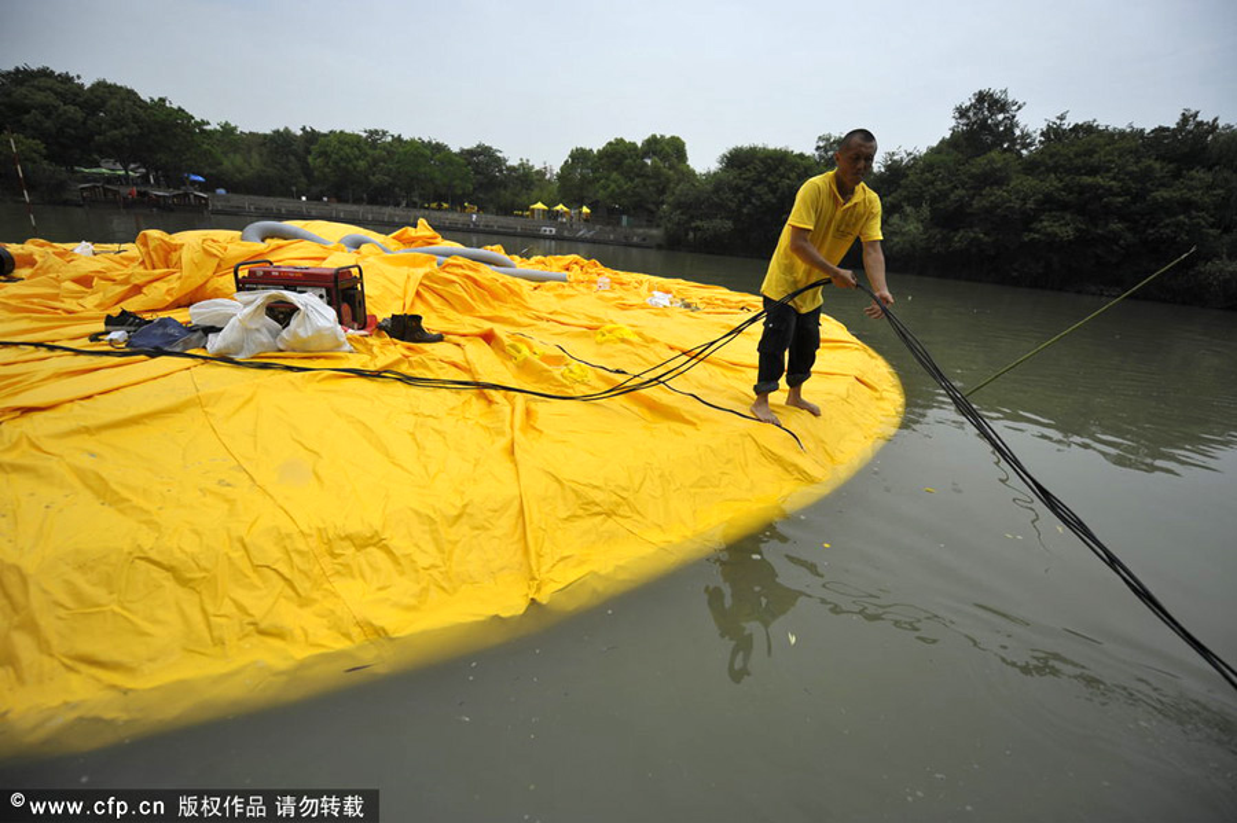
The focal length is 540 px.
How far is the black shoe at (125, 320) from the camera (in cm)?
336.7
